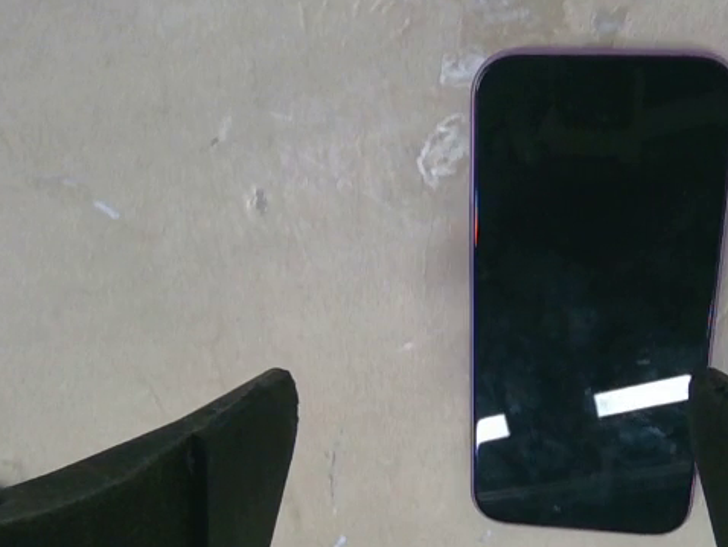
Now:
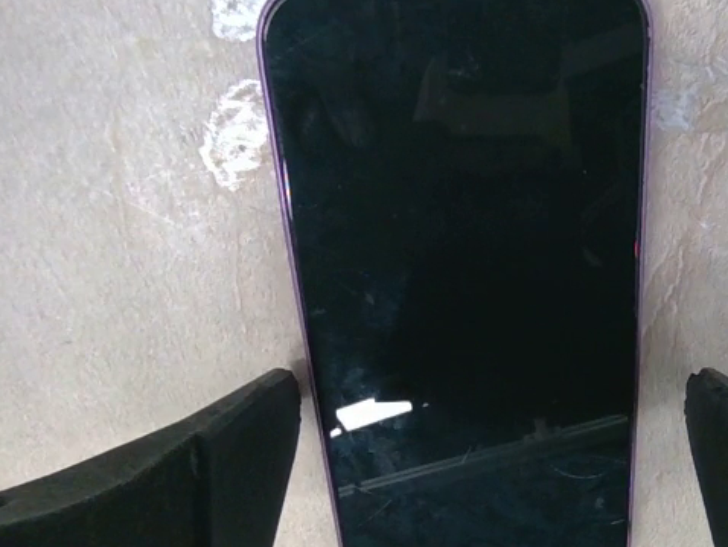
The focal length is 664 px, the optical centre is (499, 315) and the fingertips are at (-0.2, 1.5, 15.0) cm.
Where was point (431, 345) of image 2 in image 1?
[560, 310]
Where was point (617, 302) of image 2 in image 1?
[700, 292]
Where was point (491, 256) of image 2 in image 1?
[611, 248]
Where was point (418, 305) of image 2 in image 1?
[554, 279]
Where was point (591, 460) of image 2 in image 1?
[670, 412]
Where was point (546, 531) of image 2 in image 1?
[629, 466]
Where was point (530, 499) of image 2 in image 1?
[619, 438]
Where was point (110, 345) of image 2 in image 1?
[329, 291]
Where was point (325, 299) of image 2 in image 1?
[489, 268]
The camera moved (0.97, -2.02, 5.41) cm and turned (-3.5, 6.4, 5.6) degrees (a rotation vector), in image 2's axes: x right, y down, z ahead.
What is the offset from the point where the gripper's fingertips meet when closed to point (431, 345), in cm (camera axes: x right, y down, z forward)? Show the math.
Match in image 1: (560, 310)
Lens distortion: small
Corrected for the turn = (560, 310) rotated by (3.5, -6.4, -5.6) degrees = (483, 267)
Disparity in y = 267 − 345 = -78 px
Pixels from centre = 267 − 315 = -48 px
Depth = (focal length × move down − pixels from centre × move ahead) ÷ disparity = (664 × (-2.02) − (-48) × 5.41) ÷ (-78) = (-1341.28 − (-259.68)) ÷ (-78) = -1081.6 ÷ (-78) = 13.9 cm
Right of the camera = (x − centre x) × depth ÷ focal length = (431 − 499) × 13.9 ÷ 664 = -1.4 cm
Down from the camera = (y − centre y) × depth ÷ focal length = (345 − 315) × 13.9 ÷ 664 = 0.6 cm
Offset = (right, down, depth) − fingertips = (-1.4, 0.6, 13.9) − (-0.2, 1.5, 15.0) = (-1.2, -0.9, -1.1) cm
Would the fingertips close on that exact spot? maybe
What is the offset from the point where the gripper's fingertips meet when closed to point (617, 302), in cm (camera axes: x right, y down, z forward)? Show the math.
Match in image 1: (700, 292)
Lens distortion: small
Corrected for the turn = (700, 292) rotated by (3.5, -6.4, -5.6) degrees = (617, 237)
Disparity in y = 237 − 302 = -65 px
Pixels from centre = 237 − 315 = -78 px
Depth = (focal length × move down − pixels from centre × move ahead) ÷ disparity = (664 × (-2.02) − (-78) × 5.41) ÷ (-65) = (-1341.28 − (-421.98)) ÷ (-65) = -919.3 ÷ (-65) = 14.1 cm
Right of the camera = (x − centre x) × depth ÷ focal length = (617 − 499) × 14.1 ÷ 664 = 2.5 cm
Down from the camera = (y − centre y) × depth ÷ focal length = (302 − 315) × 14.1 ÷ 664 = -0.3 cm
Offset = (right, down, depth) − fingertips = (2.5, -0.3, 14.1) − (-0.2, 1.5, 15.0) = (2.7, -1.8, -0.9) cm
Would the fingertips close on that exact spot? maybe
